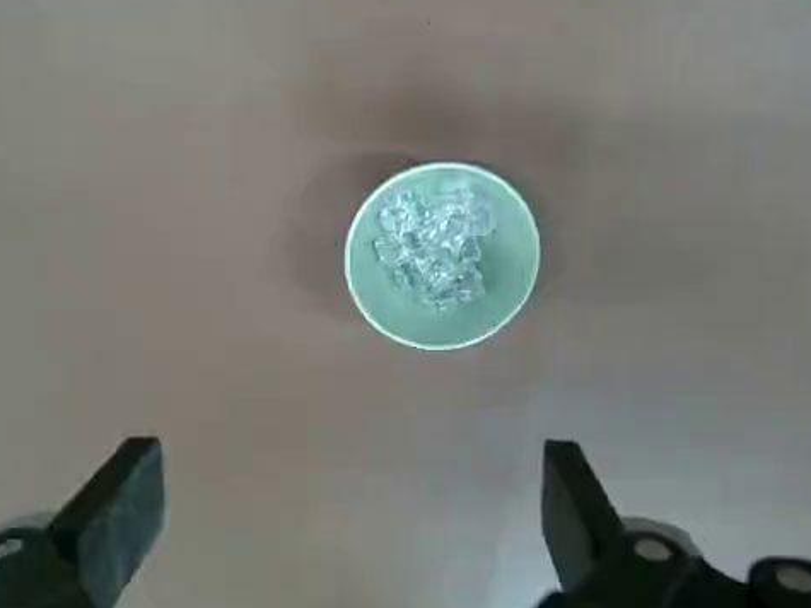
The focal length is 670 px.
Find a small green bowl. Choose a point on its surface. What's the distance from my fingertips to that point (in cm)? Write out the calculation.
Where the fingertips would meet: pixel (357, 451), depth ≈ 15.6 cm
Small green bowl: pixel (444, 258), depth ≈ 43.0 cm
Ahead = object depth - fingertip depth = 43.0 - 15.6 = 27.4 cm
Right of the fingertips ≈ 4.2 cm
Down from the fingertips ≈ -3.6 cm
Distance = √(ahead² + right² + down²) = √(27.4² + 4.2² + (-3.6)²) = 28.0 cm
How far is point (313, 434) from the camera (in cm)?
49.2
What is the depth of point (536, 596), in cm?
55.2
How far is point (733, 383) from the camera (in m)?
0.509
